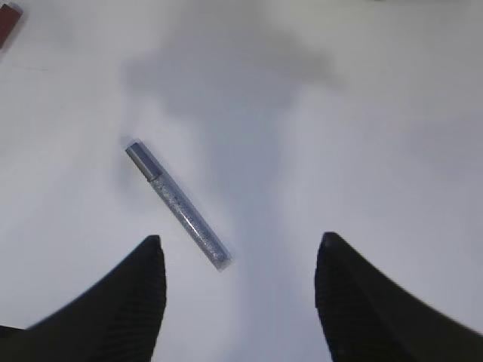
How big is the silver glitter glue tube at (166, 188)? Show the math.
Physical size ≈ 13.3 cm
Edges: (130, 141), (227, 265)
Apparent size = √((227 − 130)² + (265 − 141)²) = 157 px
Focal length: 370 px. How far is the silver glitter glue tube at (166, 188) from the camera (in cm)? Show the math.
Distance = focal length × physical size ÷ apparent size = 370 × 13.3 ÷ 157 = 31.3 cm
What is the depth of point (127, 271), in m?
0.092
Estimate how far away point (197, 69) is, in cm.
30.6
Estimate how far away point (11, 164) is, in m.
0.294
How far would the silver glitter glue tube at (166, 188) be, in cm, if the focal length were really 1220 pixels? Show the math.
Distance = focal length × physical size ÷ apparent size = 1220 × 13.3 ÷ 157 = 103.4 cm
